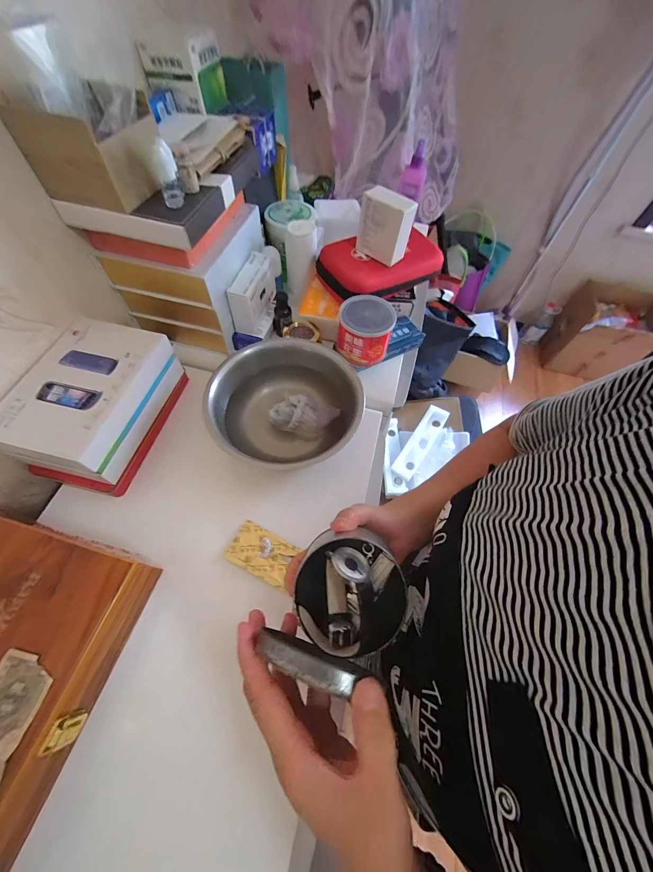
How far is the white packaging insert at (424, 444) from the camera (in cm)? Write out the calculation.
Edge pixels: (442, 409), (398, 478)
Physical size: about 32.4 cm
Size in the image = sqrt((442 - 398)^2 + (478 - 409)^2) = 82 px
Focal length: about 310 px
Distance from the camera = focal length * physical size / size in the image = 310 * 32.4 / 82 = 122.5 cm
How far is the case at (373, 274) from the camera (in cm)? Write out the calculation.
Edge pixels: (317, 275), (443, 256)
Physical size: about 22.1 cm
Size in the image = sqrt((443 - 317)^2 + (275 - 256)^2) = 127 px
Distance from the camera = focal length * physical size / size in the image = 310 * 22.1 / 127 = 53.9 cm
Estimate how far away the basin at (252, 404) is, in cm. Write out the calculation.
Edge pixels: (202, 404), (364, 404)
Physical size: about 22.8 cm
Size in the image = 364 - 202 = 162 px
Distance from the camera = focal length * physical size / size in the image = 310 * 22.8 / 162 = 43.6 cm
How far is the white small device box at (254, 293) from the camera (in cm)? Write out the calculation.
Edge pixels: (268, 246), (255, 336)
Physical size: about 15.2 cm
Size in the image = sqrt((268 - 255)^2 + (336 - 246)^2) = 91 px
Distance from the camera = focal length * physical size / size in the image = 310 * 15.2 / 91 = 51.8 cm
